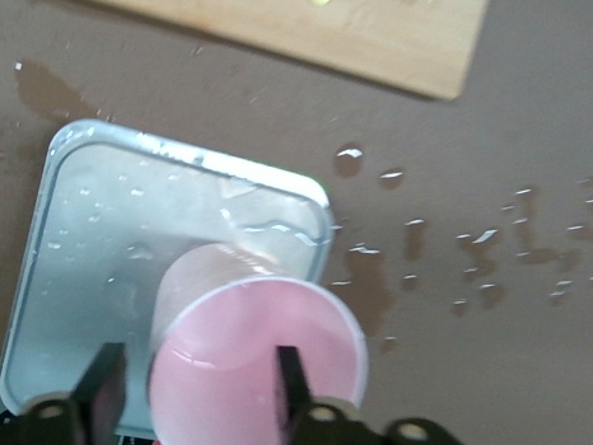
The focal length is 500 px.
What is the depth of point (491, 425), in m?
0.341
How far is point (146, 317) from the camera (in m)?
0.242
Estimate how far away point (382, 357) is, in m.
0.315
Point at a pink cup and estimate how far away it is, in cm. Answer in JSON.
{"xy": [258, 369], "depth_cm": 21.2}
